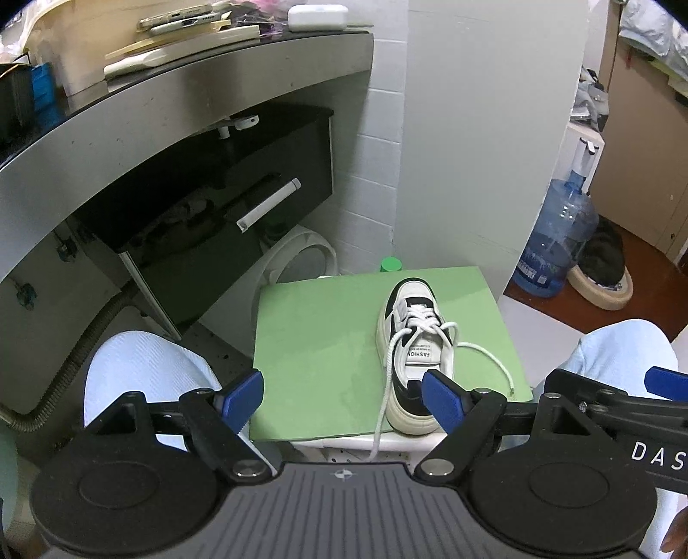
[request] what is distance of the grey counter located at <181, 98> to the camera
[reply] 8.6 inches
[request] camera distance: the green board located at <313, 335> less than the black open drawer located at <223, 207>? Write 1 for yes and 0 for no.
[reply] 0
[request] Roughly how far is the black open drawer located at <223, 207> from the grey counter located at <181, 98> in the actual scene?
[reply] 8.5 inches
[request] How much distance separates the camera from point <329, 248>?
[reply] 30.9 inches
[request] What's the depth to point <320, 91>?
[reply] 21.4 inches
